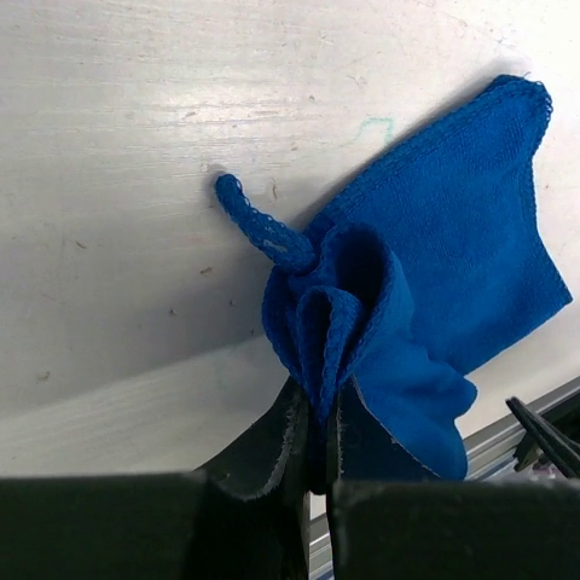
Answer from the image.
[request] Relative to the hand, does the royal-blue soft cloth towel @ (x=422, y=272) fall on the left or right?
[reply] Right
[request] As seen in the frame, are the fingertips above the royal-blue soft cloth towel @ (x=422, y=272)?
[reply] No
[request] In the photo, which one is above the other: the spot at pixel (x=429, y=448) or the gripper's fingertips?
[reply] The gripper's fingertips
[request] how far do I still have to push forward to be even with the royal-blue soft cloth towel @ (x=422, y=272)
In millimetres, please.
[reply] 45 mm
